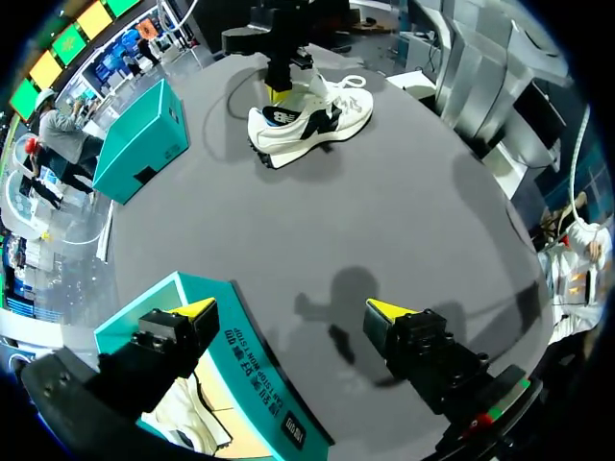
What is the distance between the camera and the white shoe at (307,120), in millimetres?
320 millimetres.
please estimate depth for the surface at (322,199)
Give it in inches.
The depth is 14.0 inches.
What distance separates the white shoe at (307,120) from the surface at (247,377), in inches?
approx 15.8 inches
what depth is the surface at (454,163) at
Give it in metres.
That's 0.336 metres.
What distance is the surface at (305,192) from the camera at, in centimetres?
Estimated at 36.7 centimetres.
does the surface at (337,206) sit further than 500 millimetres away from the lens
no
